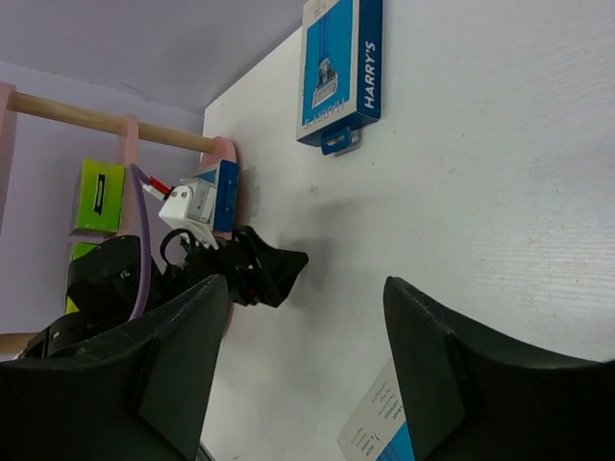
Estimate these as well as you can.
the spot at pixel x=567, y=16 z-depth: 255 millimeters
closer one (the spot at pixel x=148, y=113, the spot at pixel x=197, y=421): the spot at pixel x=197, y=421
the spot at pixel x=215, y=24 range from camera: 594 millimeters
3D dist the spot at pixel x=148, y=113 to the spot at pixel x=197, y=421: 892 millimeters
